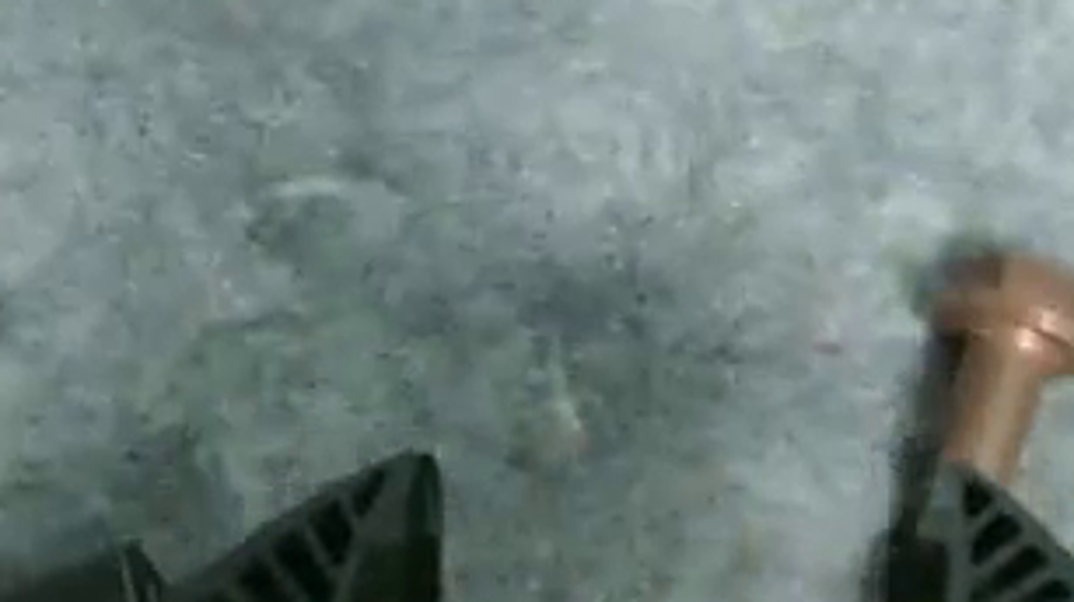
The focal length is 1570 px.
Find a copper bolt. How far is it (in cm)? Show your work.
Location: (1026, 313)
Opposite edges: (1013, 255), (1023, 444)
Apparent size = √((1023 − 1013)² + (444 − 255)²) = 189 px
Actual size ≈ 2.2 cm
Depth = focal length × actual size ÷ apparent size = 1570 × 2.2 ÷ 189 = 18.3 cm
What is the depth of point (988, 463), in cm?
17.9
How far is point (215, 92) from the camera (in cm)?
21.6
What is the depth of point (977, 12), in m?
0.213
